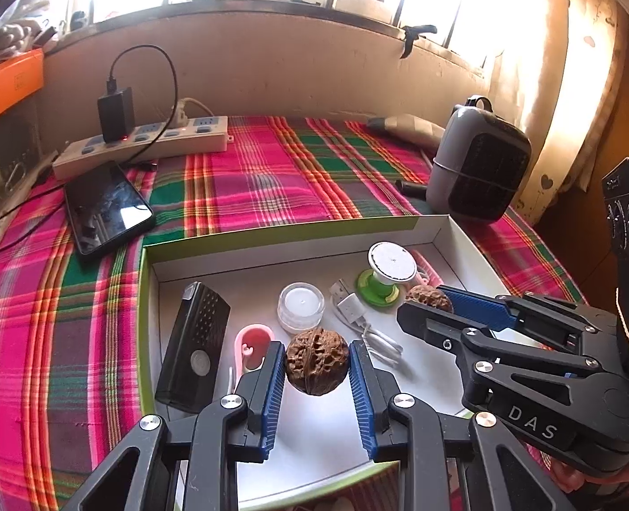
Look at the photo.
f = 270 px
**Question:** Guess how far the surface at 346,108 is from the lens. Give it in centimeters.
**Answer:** 48.6 centimeters

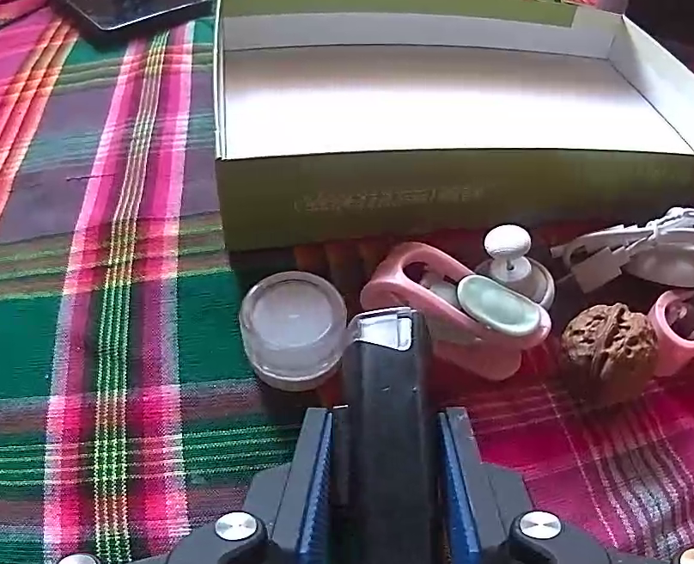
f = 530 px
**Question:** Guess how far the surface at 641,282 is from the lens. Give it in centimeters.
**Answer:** 16.8 centimeters

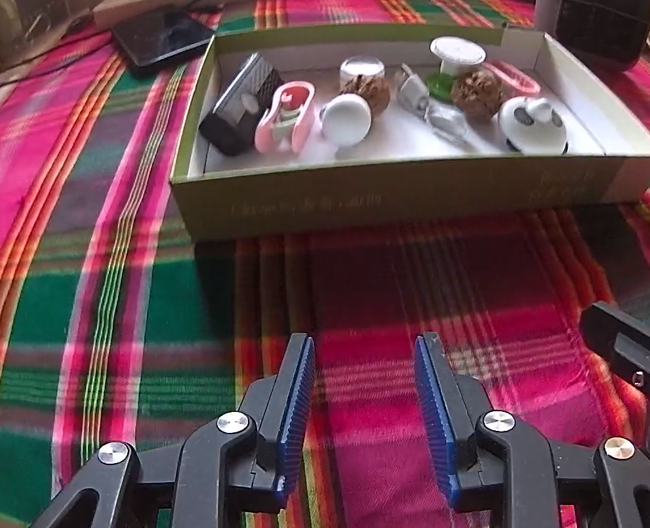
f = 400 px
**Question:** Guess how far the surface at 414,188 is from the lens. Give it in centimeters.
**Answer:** 15.4 centimeters

